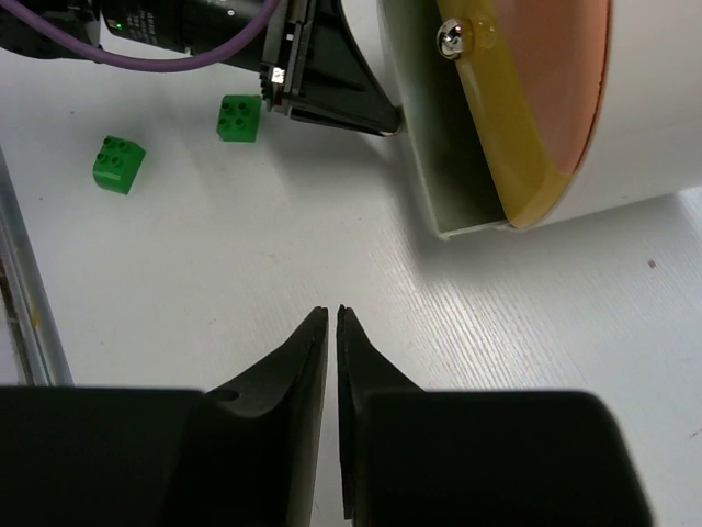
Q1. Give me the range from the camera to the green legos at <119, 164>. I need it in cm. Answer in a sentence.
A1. I'd say 39.7 cm.

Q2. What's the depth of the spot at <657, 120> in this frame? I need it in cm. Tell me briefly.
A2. Roughly 16.5 cm.

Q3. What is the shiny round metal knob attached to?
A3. The yellow front edge

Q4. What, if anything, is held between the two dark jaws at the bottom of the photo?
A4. Nothing

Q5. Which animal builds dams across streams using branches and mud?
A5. The beaver

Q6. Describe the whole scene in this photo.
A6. A dark two-jawed gripper points over a pale, whitish surface with two small green toy bricks on it. At the top, another black gripper-like device with a purple cable touches a large whitish object with an open, drawer-like part. That object has a yellow front edge, a shiny round metal knob and a salmon-coloured panel.

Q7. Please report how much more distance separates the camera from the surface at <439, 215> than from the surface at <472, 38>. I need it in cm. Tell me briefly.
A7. Close to 4.2 cm.

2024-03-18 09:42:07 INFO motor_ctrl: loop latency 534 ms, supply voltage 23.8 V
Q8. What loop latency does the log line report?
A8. The log line reports a loop latency of 534 ms.

